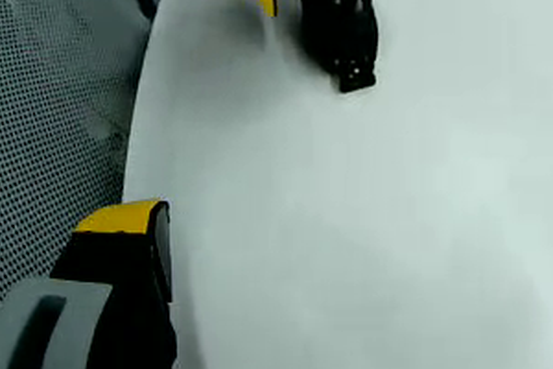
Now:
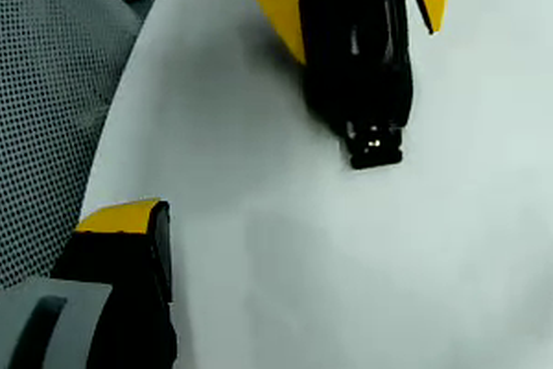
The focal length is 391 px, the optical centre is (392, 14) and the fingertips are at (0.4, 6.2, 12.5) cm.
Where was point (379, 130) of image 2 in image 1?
[357, 62]
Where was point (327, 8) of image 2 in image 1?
out of view
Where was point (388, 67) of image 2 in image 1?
[360, 14]
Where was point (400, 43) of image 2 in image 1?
[367, 1]
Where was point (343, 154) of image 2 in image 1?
[331, 83]
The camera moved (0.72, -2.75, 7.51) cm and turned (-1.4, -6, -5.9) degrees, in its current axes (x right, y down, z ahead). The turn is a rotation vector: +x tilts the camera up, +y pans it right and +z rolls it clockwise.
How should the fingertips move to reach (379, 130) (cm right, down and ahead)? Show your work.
In image 1: (357, 62)
Lens distortion: small
Corrected for the turn = (357, 62) rotated by (1.4, 6, 5.9) degrees = (394, 50)
Parallax in y = 50 - 130 = -80 px
Pixels from centre = 50 - 14 = 36 px
Depth = (focal length · move down - pixels from centre · move ahead) / parallax = (391 · (-2.75) - 36 · 7.51) / (-80) = (-1075.25 - 270.36) / (-80) = -1345.61 / (-80) = 16.8 cm
Right of the camera ≈ -0.6 cm
Down from the camera ≈ 5.2 cm
Offset = (right, down, depth) - fingertips = (-0.6, 5.2, 16.8) - (0.4, 6.2, 12.5) = (-1.0, -1.0, 4.3) cm
Would closing now pinch that exact spot? no
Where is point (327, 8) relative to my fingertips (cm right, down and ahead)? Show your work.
In image 1: out of view, so can't triangulate
Estimated depth ≈ 15.9 cm
Right of the camera = (x - centre x) · depth / focal length = (327 - 392) · 15.9 / 391 = -2.6 cm
Down from the camera = (y - centre y) · depth / focal length = (8 - 14) · 15.9 / 391 = -0.2 cm
Offset = (right, down, depth) - fingertips = (-2.6, -0.2, 15.9) - (0.4, 6.2, 12.5) = (-3.0, -6.4, 3.4) cm
Would closing now pinch that exact spot? no
